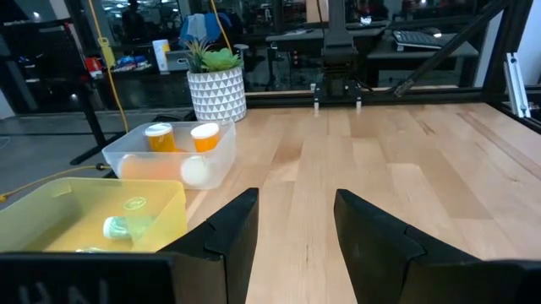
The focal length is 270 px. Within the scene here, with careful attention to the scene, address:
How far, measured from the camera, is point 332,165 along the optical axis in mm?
452

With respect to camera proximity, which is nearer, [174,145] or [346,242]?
[346,242]

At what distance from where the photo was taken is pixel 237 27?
3139 millimetres

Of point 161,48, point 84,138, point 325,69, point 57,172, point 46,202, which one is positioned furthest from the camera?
point 84,138

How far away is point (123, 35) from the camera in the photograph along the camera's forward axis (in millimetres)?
3172

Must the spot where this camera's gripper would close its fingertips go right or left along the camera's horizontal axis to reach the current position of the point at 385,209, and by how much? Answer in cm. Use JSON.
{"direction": "right", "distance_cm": 13.2}

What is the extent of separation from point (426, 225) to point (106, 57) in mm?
2498

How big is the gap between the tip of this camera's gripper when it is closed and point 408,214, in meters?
0.276

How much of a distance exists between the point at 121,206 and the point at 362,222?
1.167 ft

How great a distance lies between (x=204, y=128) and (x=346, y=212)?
399 mm

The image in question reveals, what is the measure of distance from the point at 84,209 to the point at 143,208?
0.095 m

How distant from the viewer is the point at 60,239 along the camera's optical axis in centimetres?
33.7

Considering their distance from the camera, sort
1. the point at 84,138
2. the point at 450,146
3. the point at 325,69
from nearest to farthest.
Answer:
the point at 450,146, the point at 325,69, the point at 84,138

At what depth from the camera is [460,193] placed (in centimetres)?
35.8

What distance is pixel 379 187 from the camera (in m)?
0.386

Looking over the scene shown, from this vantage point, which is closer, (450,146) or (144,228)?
(144,228)

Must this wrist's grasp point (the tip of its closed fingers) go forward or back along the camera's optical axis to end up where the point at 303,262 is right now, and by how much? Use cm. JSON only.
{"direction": "forward", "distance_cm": 17.1}

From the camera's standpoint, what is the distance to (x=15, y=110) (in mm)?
3462

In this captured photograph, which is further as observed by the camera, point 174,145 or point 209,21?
point 209,21

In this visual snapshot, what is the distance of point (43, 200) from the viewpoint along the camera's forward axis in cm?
32.4

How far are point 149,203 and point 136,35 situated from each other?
137.61 inches

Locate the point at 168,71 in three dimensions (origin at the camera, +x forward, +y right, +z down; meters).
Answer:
(2.005, -0.768, -0.613)

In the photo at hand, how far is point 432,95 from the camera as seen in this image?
68.8 centimetres

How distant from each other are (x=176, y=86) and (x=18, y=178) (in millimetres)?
1639

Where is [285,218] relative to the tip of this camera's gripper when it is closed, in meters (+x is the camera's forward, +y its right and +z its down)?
(0.235, 0.005, 0.061)

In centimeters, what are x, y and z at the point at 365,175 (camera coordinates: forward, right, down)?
(41.6, 14.1, 3.2)

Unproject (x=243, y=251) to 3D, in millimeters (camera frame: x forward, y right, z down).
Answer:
(77, -8, 27)
